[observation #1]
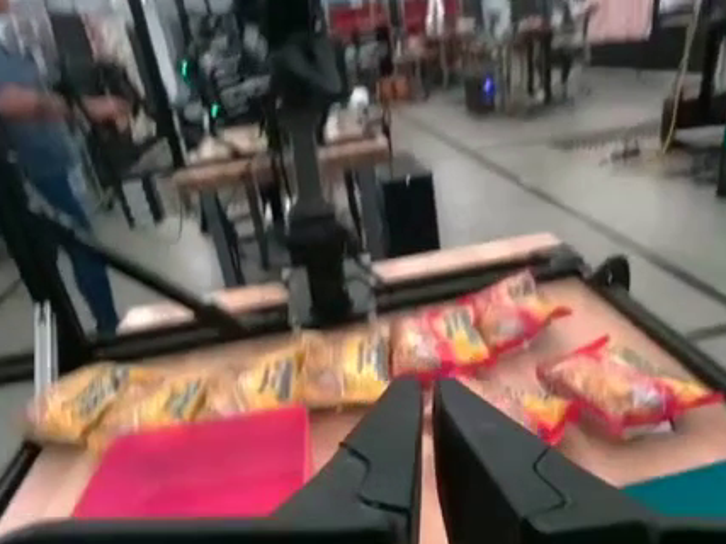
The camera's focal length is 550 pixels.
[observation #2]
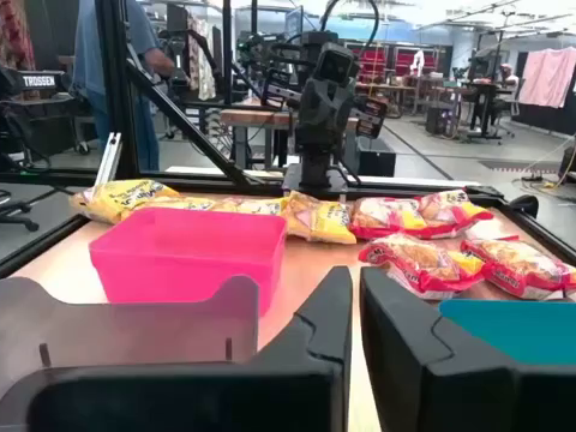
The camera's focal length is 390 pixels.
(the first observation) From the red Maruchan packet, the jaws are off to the left as seen in the photo.
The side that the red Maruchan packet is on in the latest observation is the right.
